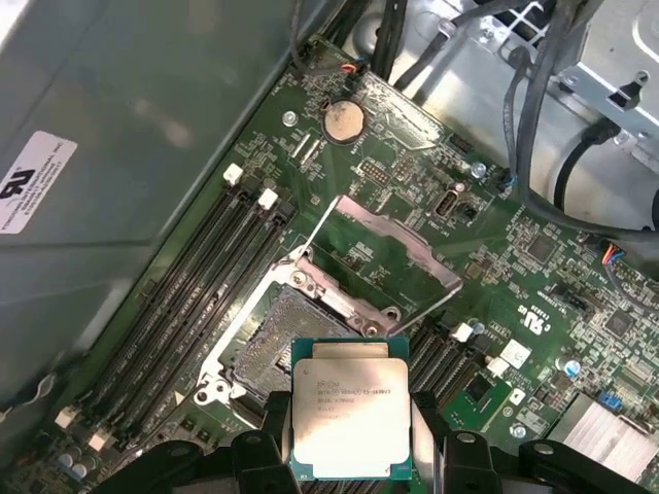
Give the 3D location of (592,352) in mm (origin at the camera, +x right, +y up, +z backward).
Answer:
(143, -54, -217)

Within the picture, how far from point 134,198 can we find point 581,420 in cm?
23.8

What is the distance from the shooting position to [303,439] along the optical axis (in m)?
0.152

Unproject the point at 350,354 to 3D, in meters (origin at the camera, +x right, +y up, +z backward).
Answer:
(0.009, -0.040, -0.160)

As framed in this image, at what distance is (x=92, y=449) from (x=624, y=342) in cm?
29.4

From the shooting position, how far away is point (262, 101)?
21.2 cm

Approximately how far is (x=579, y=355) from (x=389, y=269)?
4.44 inches

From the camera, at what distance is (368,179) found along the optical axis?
0.213 metres

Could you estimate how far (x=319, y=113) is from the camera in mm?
210

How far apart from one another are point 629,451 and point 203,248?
0.246 metres

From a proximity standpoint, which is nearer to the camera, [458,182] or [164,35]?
[164,35]

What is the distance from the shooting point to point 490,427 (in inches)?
8.65

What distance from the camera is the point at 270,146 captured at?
0.696ft

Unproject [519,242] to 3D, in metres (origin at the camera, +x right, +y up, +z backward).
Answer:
(0.102, 0.005, -0.215)

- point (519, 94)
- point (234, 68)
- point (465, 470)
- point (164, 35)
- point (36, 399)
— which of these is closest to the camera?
point (465, 470)

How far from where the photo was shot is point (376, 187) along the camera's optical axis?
0.213 m

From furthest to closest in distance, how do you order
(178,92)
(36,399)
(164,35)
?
(36,399) > (178,92) > (164,35)

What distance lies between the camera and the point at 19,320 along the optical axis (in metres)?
0.144

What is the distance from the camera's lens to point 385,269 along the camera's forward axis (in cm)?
21.5

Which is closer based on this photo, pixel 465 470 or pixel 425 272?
pixel 465 470

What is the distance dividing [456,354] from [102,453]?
19.7 centimetres

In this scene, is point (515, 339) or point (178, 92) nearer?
point (178, 92)

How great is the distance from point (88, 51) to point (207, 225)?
4.77 inches
